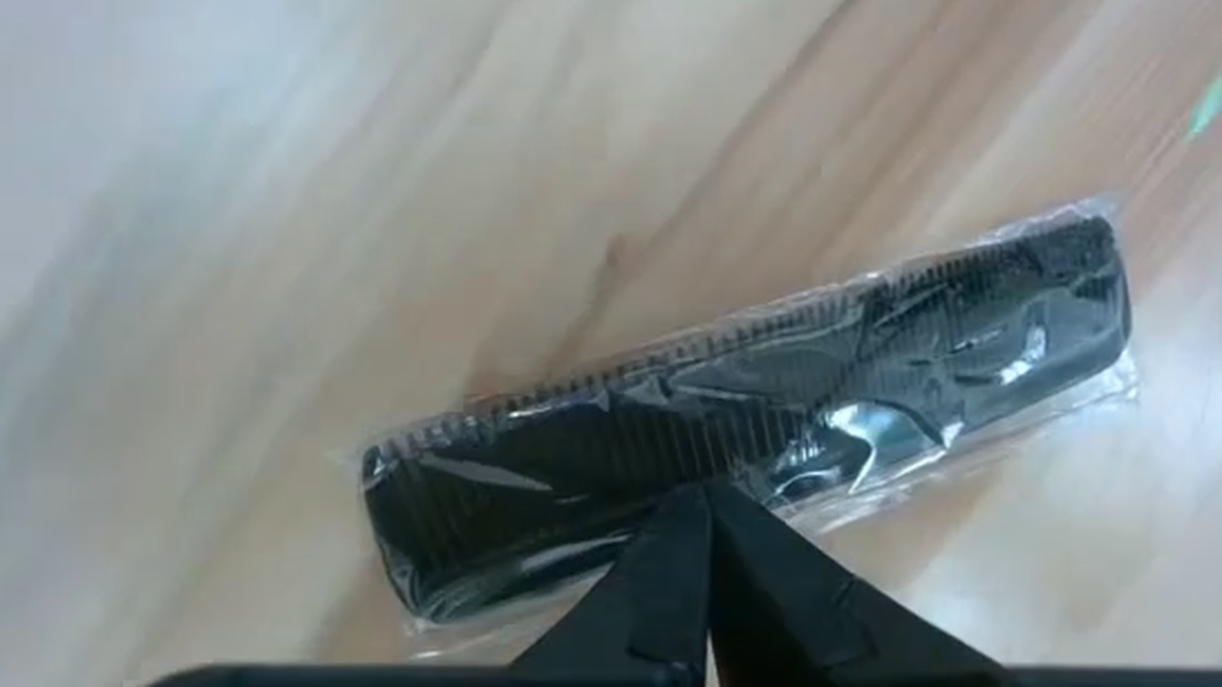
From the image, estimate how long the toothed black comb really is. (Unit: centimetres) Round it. 11
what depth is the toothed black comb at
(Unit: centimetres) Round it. 10
